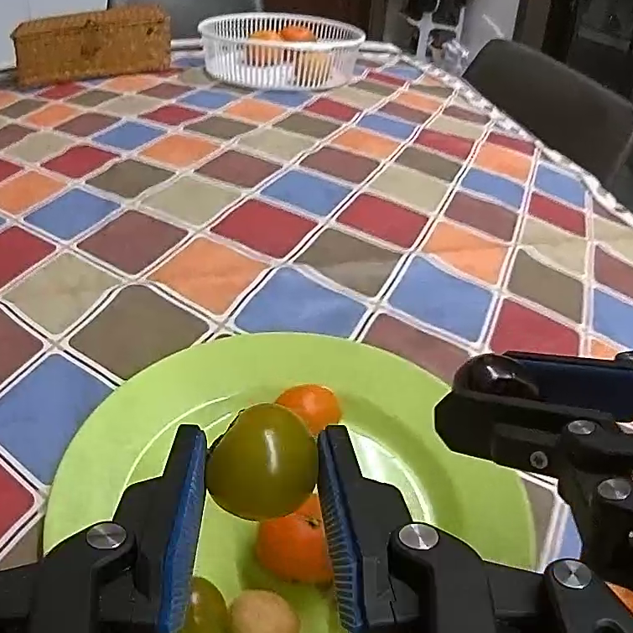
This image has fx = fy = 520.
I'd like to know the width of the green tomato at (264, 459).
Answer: 2.4 cm
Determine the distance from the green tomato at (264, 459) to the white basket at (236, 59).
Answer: 70.5 cm
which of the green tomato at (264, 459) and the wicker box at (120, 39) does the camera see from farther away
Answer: the wicker box
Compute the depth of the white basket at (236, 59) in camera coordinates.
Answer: 69.0 cm
